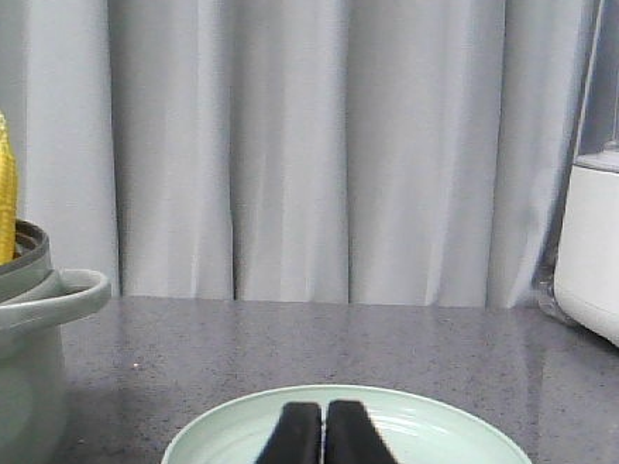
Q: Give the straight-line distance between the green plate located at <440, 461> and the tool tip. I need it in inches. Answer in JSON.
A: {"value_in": 12.4}
